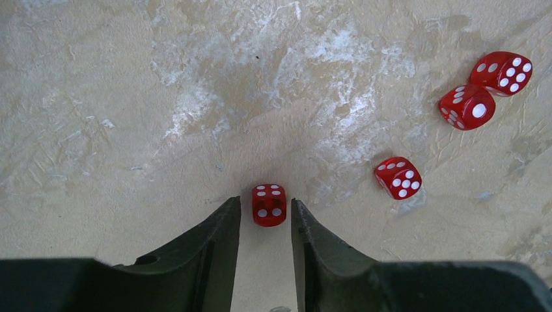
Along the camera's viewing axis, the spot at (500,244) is 187mm out.
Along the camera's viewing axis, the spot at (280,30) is 132mm out.
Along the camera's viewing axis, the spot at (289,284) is 180mm out.
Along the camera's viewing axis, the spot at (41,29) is 122mm out.
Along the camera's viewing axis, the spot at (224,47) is 132mm out.
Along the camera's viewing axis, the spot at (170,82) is 135mm out.
